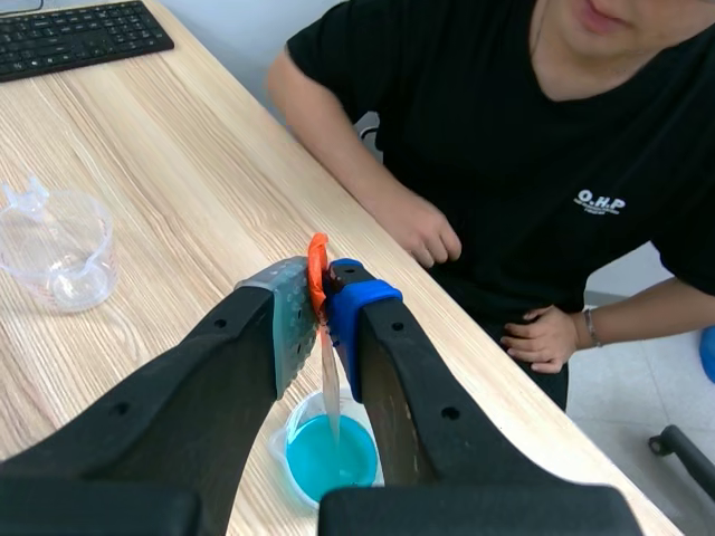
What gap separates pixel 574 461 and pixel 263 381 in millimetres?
458

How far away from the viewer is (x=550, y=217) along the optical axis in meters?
0.55

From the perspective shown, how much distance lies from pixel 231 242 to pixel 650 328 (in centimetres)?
60.3

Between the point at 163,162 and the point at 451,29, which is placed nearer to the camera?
the point at 451,29

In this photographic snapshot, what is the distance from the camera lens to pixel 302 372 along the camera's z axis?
0.44m

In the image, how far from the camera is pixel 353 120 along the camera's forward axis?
2.029 feet

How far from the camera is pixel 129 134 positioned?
558 mm

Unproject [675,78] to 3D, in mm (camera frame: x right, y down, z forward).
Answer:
(312, -188, 432)

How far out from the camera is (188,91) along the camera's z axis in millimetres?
626

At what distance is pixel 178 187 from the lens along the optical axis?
53.1cm

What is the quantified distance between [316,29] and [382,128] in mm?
158

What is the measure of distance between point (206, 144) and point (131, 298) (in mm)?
240

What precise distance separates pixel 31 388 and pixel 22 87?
41.6cm

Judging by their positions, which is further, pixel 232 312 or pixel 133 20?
pixel 133 20

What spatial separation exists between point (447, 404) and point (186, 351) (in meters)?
0.05

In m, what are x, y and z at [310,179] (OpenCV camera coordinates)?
(-0.073, -0.116, 0.585)

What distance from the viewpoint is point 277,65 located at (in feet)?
1.95

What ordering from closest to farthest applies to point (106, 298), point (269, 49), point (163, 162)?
1. point (106, 298)
2. point (163, 162)
3. point (269, 49)

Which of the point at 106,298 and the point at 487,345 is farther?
the point at 487,345

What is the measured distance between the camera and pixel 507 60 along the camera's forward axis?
471 mm

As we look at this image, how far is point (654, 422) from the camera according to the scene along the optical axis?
1284 millimetres

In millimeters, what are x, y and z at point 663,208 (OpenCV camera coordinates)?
(354, -68, 513)

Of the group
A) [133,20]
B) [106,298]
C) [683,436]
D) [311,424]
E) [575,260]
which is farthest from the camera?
[683,436]
